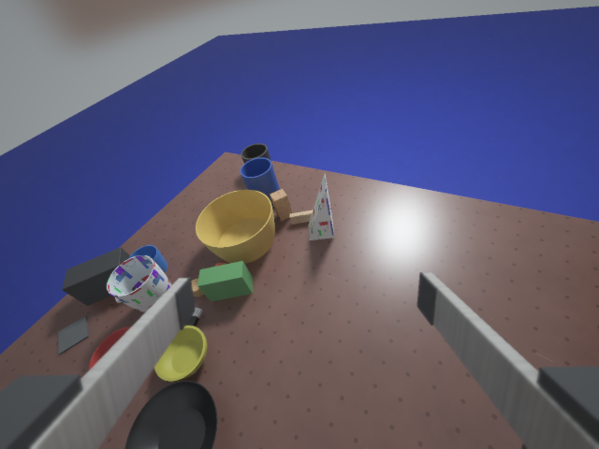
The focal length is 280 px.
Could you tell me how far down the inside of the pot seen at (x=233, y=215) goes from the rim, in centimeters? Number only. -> 7.1
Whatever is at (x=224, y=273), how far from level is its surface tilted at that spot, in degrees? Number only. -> 0
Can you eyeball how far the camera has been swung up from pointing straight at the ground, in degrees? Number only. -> 44
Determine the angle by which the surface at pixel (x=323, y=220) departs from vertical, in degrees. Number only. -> 0
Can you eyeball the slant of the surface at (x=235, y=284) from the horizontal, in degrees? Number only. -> 90
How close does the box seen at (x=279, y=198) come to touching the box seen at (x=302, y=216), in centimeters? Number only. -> 1.2
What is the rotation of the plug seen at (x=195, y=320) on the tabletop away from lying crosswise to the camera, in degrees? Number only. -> 76
